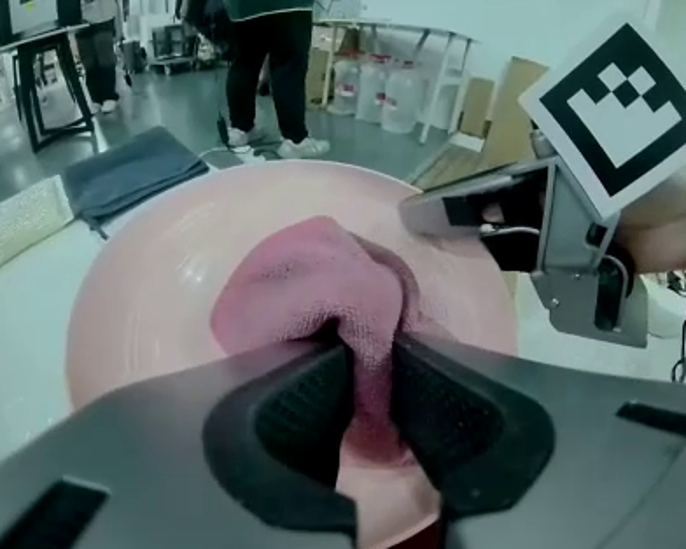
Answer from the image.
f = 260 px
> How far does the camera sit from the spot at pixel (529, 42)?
roughly 1.198m
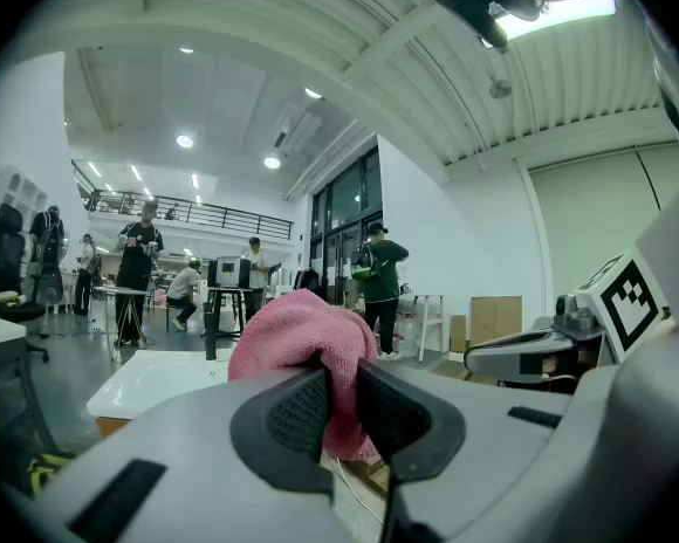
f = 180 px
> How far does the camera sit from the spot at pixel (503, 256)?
roughly 1.724m
